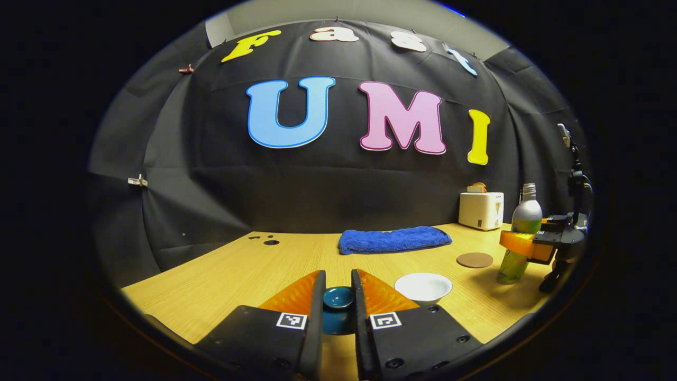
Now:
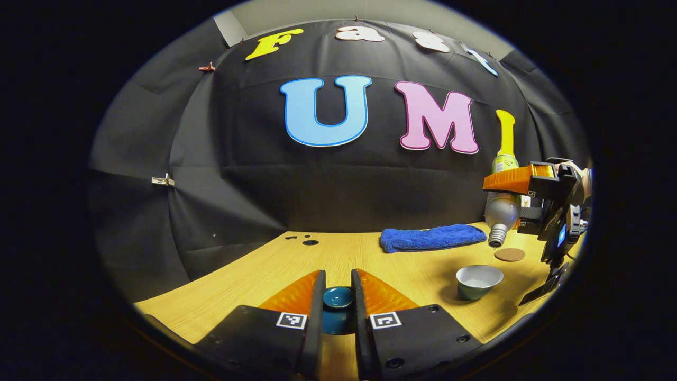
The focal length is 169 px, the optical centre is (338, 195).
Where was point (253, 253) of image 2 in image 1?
[215, 252]
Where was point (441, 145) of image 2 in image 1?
[404, 145]
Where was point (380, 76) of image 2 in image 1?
[345, 76]
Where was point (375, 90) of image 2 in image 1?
[339, 91]
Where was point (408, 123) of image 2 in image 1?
[369, 123]
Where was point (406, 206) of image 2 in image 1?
[367, 207]
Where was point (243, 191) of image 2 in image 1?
[210, 192]
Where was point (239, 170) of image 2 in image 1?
[206, 172]
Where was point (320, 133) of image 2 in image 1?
[280, 135]
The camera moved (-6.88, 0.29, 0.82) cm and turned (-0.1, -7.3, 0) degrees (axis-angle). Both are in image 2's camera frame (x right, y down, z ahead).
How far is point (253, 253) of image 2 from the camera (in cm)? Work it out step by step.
In image 1: (215, 252)
Lens distortion: too large to triangulate
Depth by eye ≈ 39.7 cm
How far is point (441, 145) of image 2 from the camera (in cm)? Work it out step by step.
In image 1: (404, 145)
Lens distortion: too large to triangulate
Depth by eye ≈ 52.8 cm
